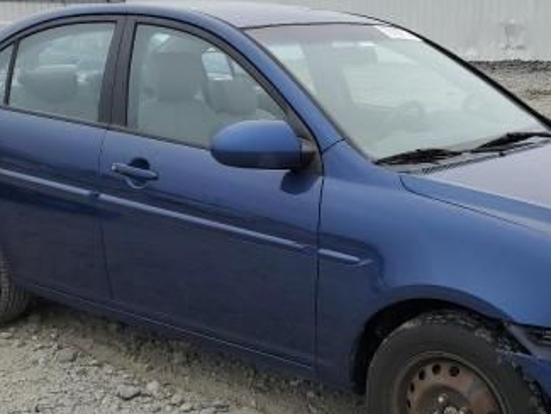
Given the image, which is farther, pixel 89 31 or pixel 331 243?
pixel 89 31

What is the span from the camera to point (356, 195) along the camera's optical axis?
9.35 feet

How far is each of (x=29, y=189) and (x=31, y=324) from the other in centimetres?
91

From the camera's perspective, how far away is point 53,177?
3.80 meters

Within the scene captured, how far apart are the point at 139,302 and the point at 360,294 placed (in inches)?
45.3

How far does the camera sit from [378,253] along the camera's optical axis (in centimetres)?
276

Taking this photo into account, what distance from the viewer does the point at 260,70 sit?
3.24m

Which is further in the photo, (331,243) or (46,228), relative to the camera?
(46,228)

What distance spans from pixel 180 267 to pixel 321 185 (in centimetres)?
75

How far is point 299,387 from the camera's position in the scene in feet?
12.0

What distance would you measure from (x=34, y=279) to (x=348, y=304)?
1832 millimetres

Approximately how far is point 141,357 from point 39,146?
3.49ft

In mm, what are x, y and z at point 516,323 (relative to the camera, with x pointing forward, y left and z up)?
(2460, -712, -344)

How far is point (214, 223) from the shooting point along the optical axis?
320 cm

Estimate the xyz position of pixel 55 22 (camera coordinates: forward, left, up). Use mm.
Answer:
(4126, 1013, 849)

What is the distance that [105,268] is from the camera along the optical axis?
12.1 feet

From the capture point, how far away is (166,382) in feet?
12.4

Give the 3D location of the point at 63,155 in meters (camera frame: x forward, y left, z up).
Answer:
(3.75, 0.89, 0.22)

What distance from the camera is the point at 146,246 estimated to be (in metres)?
3.47

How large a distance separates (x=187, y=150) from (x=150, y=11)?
2.41ft
